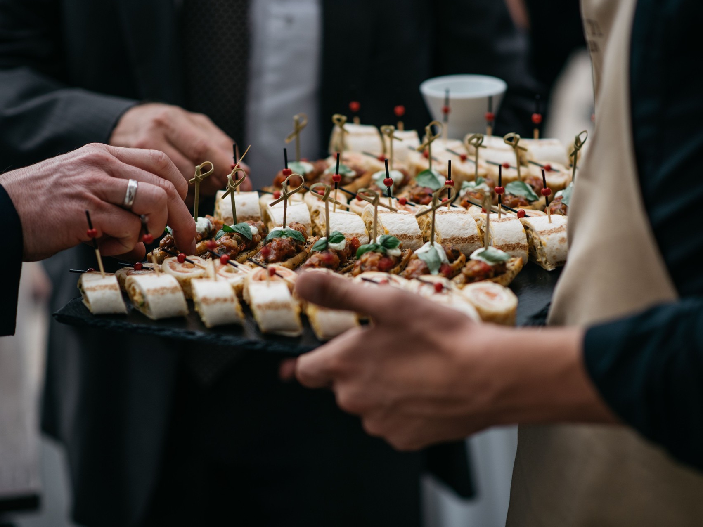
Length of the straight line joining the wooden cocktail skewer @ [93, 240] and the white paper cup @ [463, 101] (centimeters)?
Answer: approx. 42.7 centimeters
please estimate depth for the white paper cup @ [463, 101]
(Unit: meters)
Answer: approx. 1.053 meters
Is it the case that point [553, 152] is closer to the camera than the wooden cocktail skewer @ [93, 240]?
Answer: no
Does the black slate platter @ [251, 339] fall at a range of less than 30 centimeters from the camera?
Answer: no
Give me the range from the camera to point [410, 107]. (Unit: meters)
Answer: approx. 1.311 meters
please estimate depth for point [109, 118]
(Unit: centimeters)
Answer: approx. 105.1 centimeters
